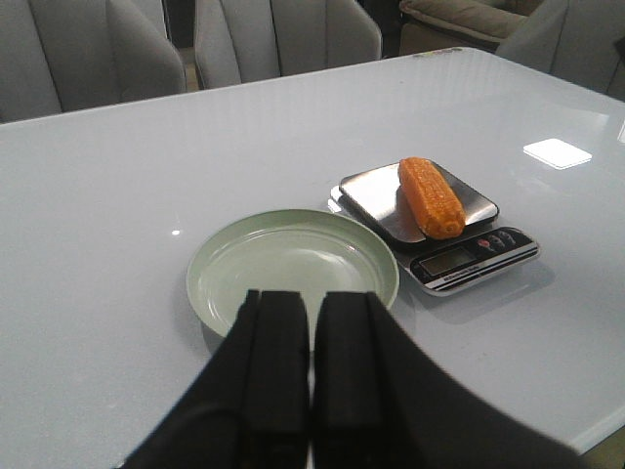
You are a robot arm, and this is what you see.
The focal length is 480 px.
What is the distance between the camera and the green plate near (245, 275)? approximately 477 mm
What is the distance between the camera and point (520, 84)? approximately 952 mm
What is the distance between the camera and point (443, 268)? approximately 463 mm
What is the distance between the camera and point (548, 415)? approximately 364 mm
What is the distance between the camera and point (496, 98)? approximately 894 mm
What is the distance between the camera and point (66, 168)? approximately 685 mm
